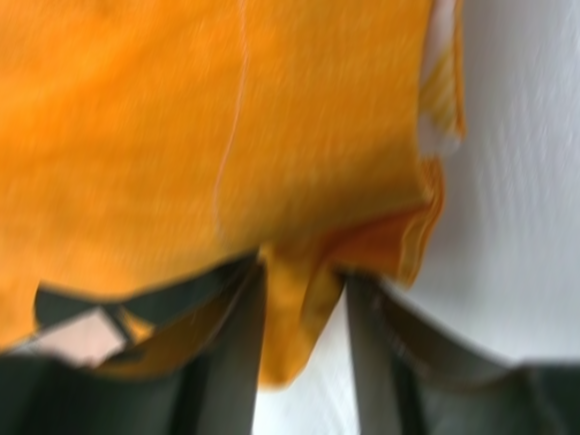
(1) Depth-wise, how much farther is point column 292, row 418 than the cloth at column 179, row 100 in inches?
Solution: ~2.4 inches
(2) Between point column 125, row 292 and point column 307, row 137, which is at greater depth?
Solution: point column 125, row 292
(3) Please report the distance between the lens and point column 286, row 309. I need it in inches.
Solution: ~6.1 inches
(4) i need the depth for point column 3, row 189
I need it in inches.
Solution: ~7.3 inches
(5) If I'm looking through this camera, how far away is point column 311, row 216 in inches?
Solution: ~4.5 inches
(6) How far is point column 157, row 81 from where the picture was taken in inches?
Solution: ~5.5 inches
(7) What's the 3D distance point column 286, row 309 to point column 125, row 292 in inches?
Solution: ~2.1 inches
